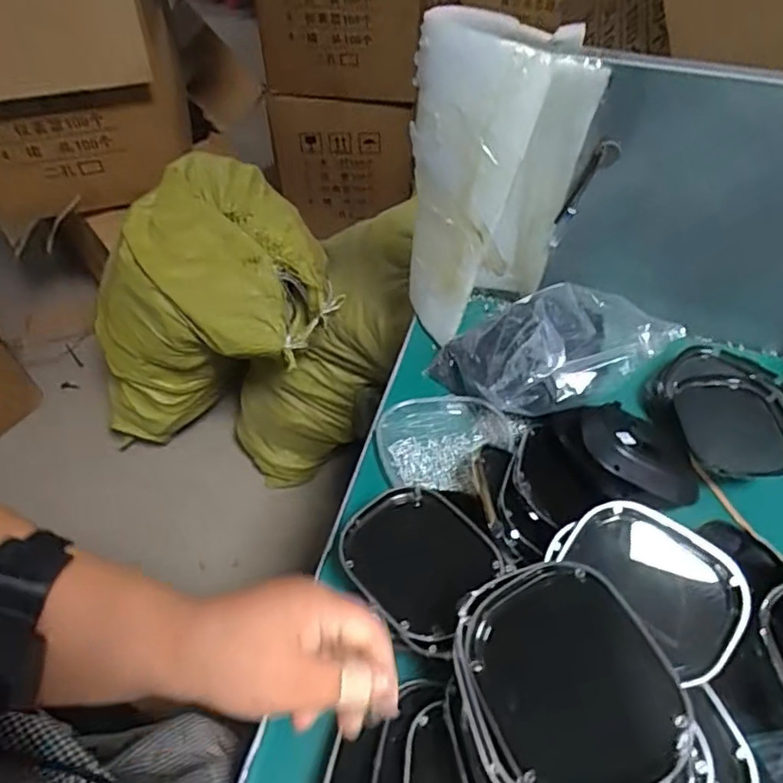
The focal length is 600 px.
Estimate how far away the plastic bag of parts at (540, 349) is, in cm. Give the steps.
Opposite edges: (428, 373), (684, 329)
Actual size ≈ 29.3 cm
Size in pixels = sqrt((684 - 428)^2 + (373 - 329)^2) = 260 px
Distance = focal length * actual size / size in pixels = 600 * 29.3 / 260 = 67.6 cm
